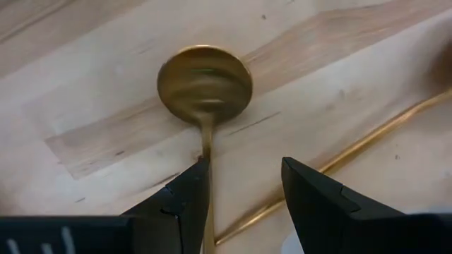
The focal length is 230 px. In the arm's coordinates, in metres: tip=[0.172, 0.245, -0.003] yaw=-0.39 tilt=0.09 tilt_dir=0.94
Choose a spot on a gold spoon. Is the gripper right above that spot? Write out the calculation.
Gold spoon: pixel (205, 84)
Going straight down, the gripper lands at: (247, 163)
Gap right in the image ≈ -0.019 m
Gap up in the image ≈ 0.041 m
Image right, in the arm's axes = (cos(yaw), sin(yaw)) = (cos(-0.39), sin(-0.39)) = (0.925, -0.380)
Image up, in the arm's axes = (-sin(yaw), cos(yaw)) = (0.380, 0.925)
Move = gap right × image right + gap up × image up = -0.019 × (0.925, -0.380) + 0.041 × (0.380, 0.925) = (-0.002, 0.045) m
Goal = tip + move = (0.172, 0.245) + (-0.002, 0.045) = (0.170, 0.290) m
Length of the move = √((-0.002)² + 0.045²) = 0.045 m
Lined up (within 0.02 m)? 0.045 ≥ 0.02, so no
